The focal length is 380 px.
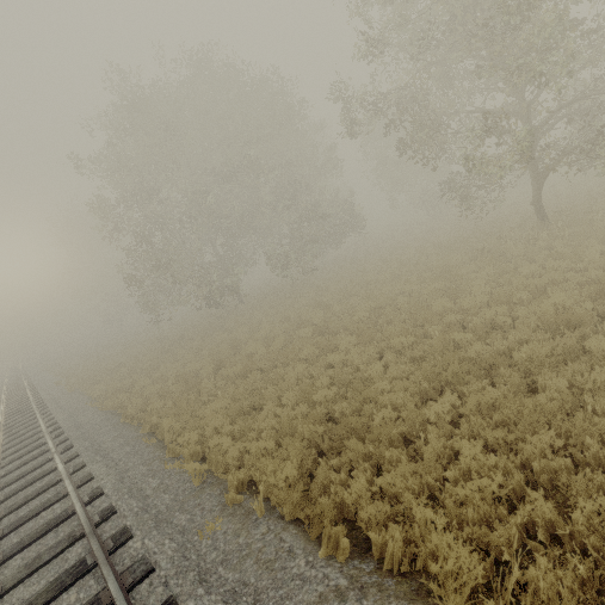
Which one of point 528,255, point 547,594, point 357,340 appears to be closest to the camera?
point 547,594

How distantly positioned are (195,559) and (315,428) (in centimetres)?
304

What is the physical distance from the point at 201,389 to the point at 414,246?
17.6 meters

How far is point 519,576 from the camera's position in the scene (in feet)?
12.7

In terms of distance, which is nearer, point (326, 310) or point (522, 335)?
point (522, 335)

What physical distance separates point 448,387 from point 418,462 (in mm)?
2497

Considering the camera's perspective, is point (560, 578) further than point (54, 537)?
No

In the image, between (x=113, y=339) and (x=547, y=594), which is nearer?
(x=547, y=594)

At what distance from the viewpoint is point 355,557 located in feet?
16.1

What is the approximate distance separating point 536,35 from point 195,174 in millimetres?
21828

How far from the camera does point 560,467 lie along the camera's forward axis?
4920 mm

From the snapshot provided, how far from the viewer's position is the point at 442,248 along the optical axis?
1982 cm

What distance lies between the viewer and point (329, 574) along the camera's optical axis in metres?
4.56

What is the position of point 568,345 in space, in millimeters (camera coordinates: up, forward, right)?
(-788, 6820, 4915)

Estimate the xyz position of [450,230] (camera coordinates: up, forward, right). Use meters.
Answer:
(4.73, 24.57, 9.78)

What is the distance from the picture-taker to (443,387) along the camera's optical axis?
8.21 m

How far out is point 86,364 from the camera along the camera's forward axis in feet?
105

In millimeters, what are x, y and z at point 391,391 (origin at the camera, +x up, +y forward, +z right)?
(-2033, 8670, 2060)

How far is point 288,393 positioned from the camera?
402 inches

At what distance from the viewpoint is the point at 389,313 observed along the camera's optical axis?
43.0 feet

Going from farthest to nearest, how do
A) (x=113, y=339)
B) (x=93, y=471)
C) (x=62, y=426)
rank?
(x=113, y=339)
(x=62, y=426)
(x=93, y=471)
